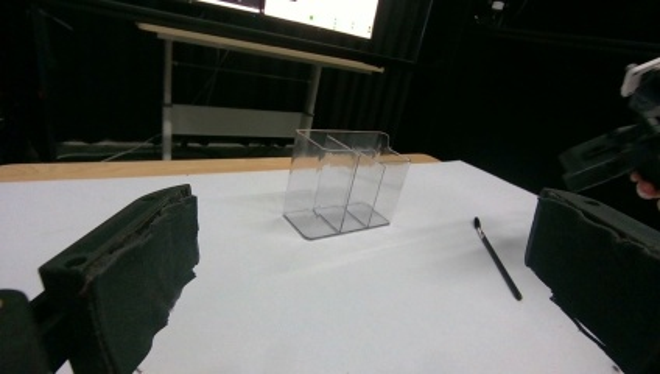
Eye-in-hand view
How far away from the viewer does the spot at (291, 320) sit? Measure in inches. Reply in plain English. The depth of the spot at (291, 320) is 9.9 inches.
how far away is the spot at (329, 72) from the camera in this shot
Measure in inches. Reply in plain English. In camera coordinates, the spot at (329, 72) has a depth of 93.1 inches.
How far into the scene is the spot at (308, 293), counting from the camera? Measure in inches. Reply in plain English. The scene depth at the spot at (308, 293) is 11.1 inches.
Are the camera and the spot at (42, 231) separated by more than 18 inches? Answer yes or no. no
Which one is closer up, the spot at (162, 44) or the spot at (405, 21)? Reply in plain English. In this photo, of the spot at (162, 44) and the spot at (405, 21), the one closer to the camera is the spot at (162, 44).
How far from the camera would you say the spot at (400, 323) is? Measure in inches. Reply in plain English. The distance between the lens and the spot at (400, 323) is 10.8 inches.
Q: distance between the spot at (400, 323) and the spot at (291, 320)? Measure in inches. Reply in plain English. The segment joining the spot at (400, 323) and the spot at (291, 320) has a length of 3.5 inches.
